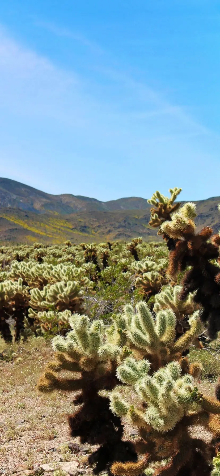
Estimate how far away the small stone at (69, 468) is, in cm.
449.2
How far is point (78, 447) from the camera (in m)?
5.03
